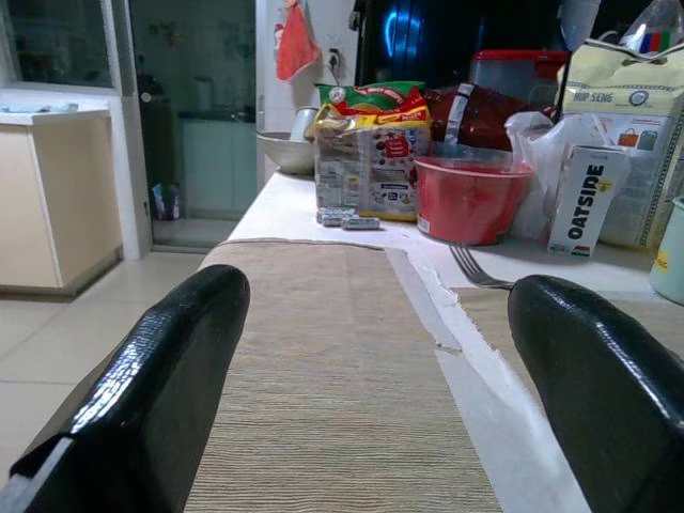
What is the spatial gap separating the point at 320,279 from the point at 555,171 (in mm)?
275

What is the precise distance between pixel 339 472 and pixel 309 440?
22 millimetres

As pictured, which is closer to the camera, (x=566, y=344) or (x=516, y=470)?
(x=566, y=344)

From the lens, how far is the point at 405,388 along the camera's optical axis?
0.240 meters

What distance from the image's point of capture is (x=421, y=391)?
23.8 cm

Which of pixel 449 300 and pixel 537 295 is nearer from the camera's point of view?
pixel 537 295

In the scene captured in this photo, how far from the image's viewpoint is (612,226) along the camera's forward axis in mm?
503

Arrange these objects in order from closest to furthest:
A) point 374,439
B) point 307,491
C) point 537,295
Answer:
1. point 537,295
2. point 307,491
3. point 374,439

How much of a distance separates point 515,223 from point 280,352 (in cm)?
34.7

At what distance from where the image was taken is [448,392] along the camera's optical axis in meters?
0.239

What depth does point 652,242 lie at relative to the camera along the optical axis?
0.492 metres

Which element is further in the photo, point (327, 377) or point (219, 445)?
point (327, 377)

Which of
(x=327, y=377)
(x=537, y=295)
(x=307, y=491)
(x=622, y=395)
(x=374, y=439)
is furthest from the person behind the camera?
(x=327, y=377)

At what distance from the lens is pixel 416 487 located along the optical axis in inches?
7.06

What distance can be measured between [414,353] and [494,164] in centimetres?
31.5

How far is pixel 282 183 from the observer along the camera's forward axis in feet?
2.362

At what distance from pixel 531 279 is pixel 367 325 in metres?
0.213

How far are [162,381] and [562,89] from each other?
23.00 inches

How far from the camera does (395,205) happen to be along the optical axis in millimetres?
557

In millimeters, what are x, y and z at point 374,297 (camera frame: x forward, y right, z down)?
(345, 22, 33)

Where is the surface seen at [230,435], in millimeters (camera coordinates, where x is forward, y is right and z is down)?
(197, -53, 82)

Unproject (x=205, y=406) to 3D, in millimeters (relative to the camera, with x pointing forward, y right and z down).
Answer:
(79, -26, 27)

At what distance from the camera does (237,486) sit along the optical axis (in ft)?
0.566
